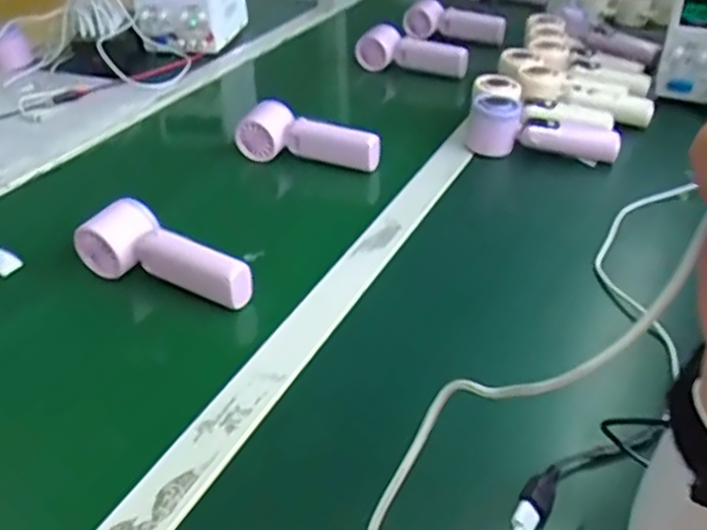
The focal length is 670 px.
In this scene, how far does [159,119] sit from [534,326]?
857 millimetres

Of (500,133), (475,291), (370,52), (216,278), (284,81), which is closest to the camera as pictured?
(216,278)

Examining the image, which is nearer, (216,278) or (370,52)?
(216,278)

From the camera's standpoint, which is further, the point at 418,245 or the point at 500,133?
the point at 500,133

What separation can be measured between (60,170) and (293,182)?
28.8 cm

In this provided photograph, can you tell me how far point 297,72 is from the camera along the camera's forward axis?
4.345 ft

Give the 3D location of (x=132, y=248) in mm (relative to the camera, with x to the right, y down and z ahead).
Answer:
(-195, -14, 588)

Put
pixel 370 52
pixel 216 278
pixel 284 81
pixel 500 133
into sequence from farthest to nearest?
1. pixel 284 81
2. pixel 370 52
3. pixel 500 133
4. pixel 216 278

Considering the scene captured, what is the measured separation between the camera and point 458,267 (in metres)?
0.605

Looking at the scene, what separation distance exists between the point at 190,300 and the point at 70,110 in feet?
1.531

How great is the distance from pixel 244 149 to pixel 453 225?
31.5 cm

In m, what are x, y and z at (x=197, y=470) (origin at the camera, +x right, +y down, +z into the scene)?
(-0.100, 0.131, 0.428)

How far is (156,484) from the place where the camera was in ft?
1.376

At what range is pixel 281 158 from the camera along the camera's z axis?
792 millimetres

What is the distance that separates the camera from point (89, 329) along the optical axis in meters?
0.874

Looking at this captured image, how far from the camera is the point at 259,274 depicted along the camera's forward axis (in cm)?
83.7

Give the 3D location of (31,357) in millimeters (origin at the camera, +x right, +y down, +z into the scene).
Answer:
(-404, 116, 838)

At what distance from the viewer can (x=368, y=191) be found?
78.4cm

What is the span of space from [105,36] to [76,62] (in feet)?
0.220

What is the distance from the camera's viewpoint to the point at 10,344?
2.692 feet

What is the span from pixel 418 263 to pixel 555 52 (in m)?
0.471

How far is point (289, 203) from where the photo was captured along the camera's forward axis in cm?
80.6

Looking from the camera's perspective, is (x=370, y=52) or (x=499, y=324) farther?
(x=370, y=52)
